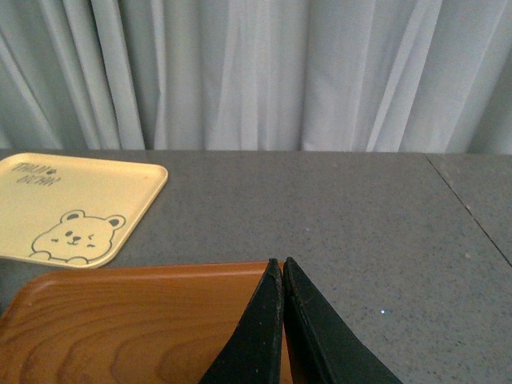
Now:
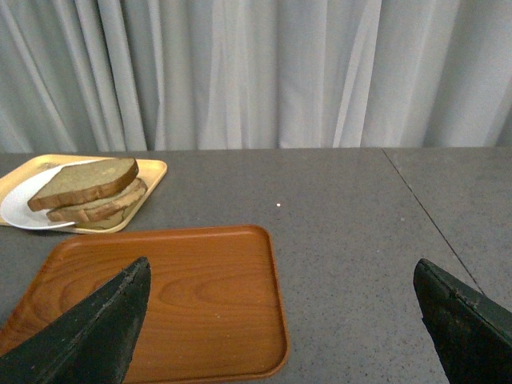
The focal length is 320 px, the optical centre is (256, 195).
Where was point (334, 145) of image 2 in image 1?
[368, 148]
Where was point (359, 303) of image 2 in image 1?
out of view
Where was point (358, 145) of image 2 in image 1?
[396, 149]
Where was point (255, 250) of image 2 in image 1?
hidden
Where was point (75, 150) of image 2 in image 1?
[60, 146]
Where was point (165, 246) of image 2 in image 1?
[165, 288]
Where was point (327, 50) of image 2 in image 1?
[372, 33]
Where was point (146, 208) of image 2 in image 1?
[143, 229]
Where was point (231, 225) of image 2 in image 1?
[250, 258]
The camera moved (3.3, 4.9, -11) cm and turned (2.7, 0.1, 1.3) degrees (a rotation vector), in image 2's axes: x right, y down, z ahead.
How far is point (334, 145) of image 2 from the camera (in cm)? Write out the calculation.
In image 1: (368, 148)
Lens distortion: small
Corrected for the turn = (368, 148) rotated by (-2.7, -0.1, -1.3) degrees = (366, 161)
Shift in x = 366 - 334 = 32 px
Pixels from centre = 366 - 256 = 110 px
Depth = (focal length × move right - pixels from centre × move ahead) / shift = (320 × 3.3 - 110 × (-11)) / 32 = (1056 - (-1210)) / 32 = 2266 / 32 = 70.8 cm
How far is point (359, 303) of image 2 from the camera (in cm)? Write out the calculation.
In image 1: out of view, so can't triangulate
Depth ≈ 37.0 cm
